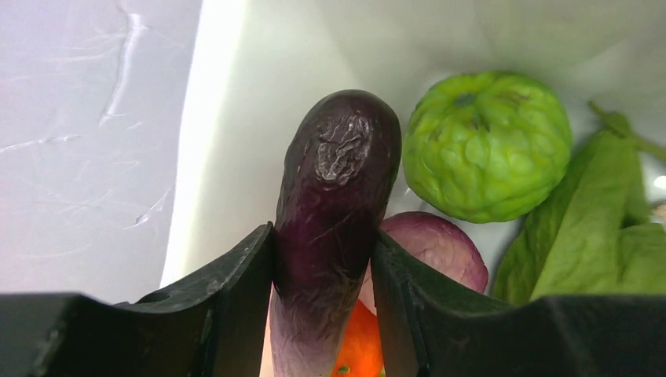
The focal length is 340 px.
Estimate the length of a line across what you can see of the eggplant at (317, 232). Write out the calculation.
True span ≈ 3.5 cm
Edges: (276, 220), (371, 249)
Apparent span = √((371 − 276)² + (249 − 220)²) = 99 px
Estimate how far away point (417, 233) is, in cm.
17.1
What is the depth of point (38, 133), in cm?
16.1
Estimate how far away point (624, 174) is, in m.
0.140
